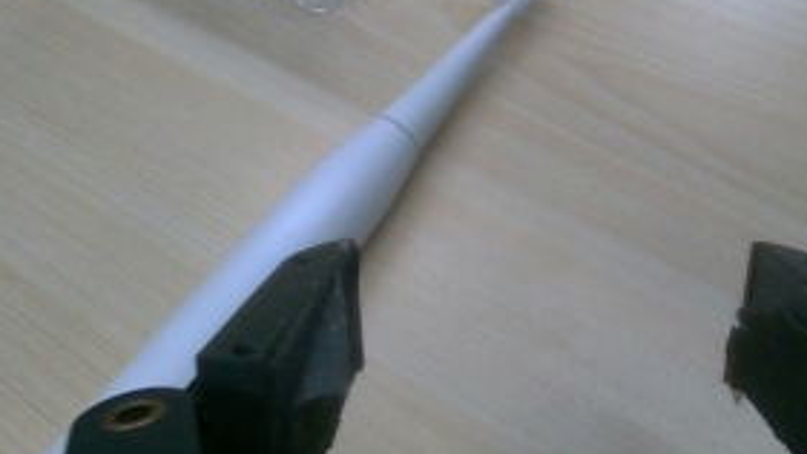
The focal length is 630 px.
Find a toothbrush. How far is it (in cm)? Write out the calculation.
Pixel: (360, 176)
Endpoints: (314, 169), (375, 226)
Size in pixels = sqrt((375 - 314)**2 + (226 - 169)**2) = 83 px
True size ~ 2.2 cm
Depth = focal length * true size / size in pixels = 630 * 2.2 / 83 = 16.7 cm
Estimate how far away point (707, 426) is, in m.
0.153
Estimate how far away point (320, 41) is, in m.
0.211
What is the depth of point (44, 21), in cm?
22.1
